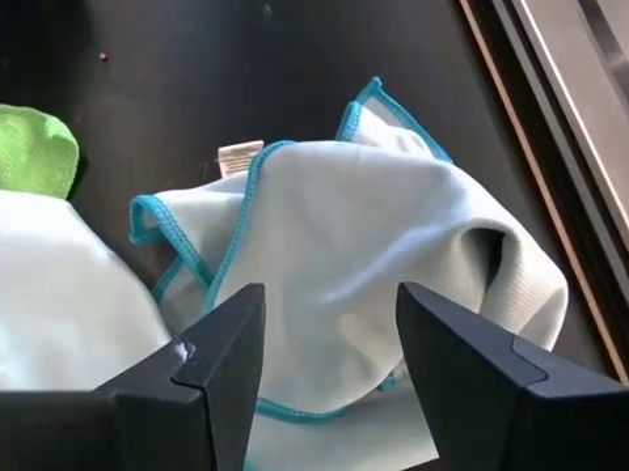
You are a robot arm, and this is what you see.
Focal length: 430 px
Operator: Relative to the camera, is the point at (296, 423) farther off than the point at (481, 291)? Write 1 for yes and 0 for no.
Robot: 1
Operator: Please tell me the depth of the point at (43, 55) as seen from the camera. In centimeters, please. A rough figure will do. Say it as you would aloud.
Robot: twenty-four centimetres
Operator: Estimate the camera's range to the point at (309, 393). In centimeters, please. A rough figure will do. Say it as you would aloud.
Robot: eighteen centimetres
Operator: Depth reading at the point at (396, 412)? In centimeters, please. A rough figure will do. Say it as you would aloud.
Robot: eighteen centimetres
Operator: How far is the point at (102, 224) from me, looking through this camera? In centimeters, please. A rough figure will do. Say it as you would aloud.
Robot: twenty-two centimetres
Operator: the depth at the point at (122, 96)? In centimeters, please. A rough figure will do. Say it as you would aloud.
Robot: twenty-four centimetres
